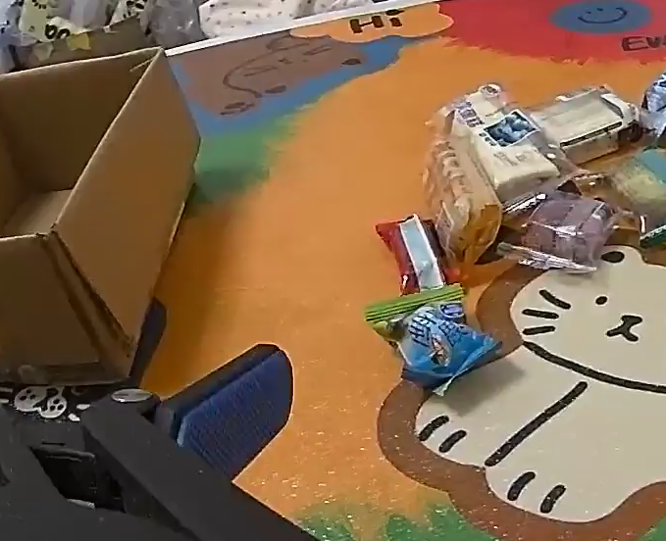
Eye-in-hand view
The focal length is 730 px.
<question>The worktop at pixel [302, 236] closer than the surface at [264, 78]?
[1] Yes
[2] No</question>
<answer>1</answer>
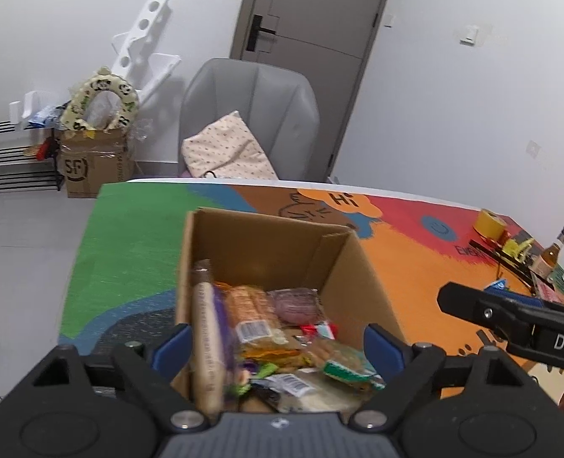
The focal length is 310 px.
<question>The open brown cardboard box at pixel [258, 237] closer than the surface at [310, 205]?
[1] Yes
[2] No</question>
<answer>1</answer>
